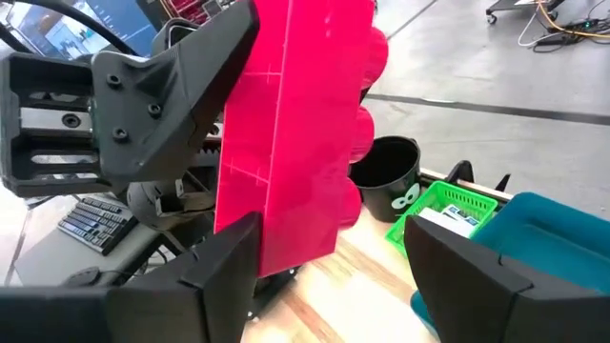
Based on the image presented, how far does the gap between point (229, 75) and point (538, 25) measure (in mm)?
3341

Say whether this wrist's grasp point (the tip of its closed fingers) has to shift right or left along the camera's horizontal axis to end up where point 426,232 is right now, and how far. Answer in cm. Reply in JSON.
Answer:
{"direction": "right", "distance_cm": 2.4}

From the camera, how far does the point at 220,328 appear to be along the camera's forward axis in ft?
0.227

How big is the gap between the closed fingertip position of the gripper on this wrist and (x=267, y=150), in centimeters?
3.7

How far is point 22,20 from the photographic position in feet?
3.071

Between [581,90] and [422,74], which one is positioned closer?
[581,90]

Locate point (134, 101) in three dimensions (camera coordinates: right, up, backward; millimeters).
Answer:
(-71, 30, -127)

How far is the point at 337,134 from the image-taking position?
4.34 inches

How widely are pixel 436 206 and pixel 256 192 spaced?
0.514 meters

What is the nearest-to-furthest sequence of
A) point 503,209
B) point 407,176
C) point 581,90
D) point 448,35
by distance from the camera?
point 503,209 → point 407,176 → point 581,90 → point 448,35

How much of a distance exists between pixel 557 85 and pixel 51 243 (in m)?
2.750

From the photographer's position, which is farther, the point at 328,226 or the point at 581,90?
the point at 581,90

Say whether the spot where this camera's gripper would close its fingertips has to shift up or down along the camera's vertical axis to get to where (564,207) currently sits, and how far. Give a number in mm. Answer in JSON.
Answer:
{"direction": "down", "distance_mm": 28}

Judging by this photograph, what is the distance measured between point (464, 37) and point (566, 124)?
1.607 meters

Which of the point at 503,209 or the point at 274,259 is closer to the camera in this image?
the point at 274,259

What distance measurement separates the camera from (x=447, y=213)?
535 mm

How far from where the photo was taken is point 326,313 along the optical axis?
52.3 cm

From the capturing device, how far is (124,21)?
72.0cm

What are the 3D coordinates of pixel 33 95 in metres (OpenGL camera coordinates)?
(-0.110, 0.031, -0.124)

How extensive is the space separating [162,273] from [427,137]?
7.335 feet

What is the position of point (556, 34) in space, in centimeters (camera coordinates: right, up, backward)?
(188.0, 103.6, -230.0)

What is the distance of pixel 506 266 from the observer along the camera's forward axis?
0.068m

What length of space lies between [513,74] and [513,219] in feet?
7.369

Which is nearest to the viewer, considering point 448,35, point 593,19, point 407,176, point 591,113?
point 407,176

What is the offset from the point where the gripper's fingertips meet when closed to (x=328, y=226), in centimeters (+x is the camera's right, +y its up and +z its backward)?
(-0.2, -0.2, -1.0)

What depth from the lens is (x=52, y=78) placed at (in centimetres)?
12.8

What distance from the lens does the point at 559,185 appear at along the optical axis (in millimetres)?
1450
